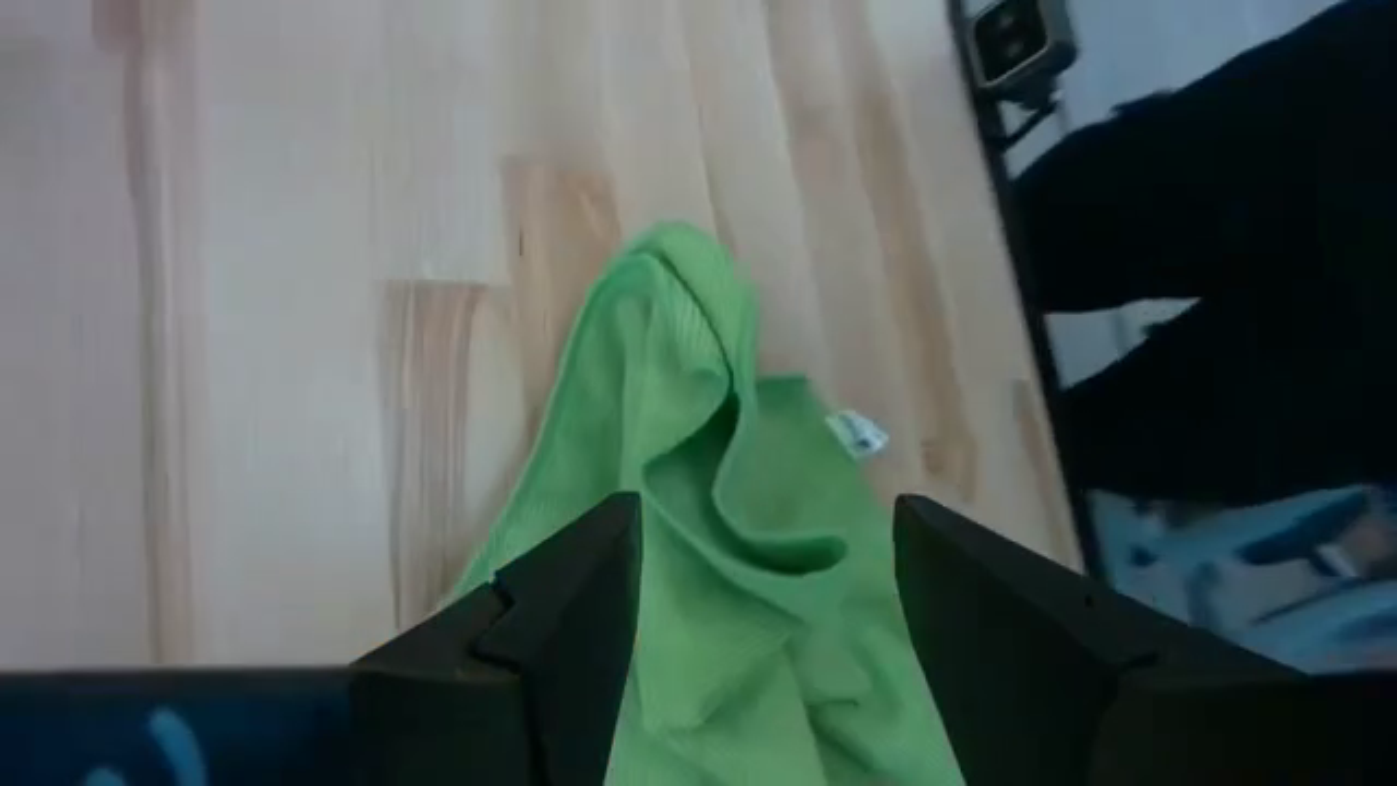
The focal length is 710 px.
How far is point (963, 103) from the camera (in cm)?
39.5
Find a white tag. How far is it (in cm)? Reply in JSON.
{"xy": [856, 429], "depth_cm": 28.9}
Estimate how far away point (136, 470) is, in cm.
18.0
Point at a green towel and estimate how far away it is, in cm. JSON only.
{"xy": [778, 697], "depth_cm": 21.1}
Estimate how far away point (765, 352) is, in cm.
28.7
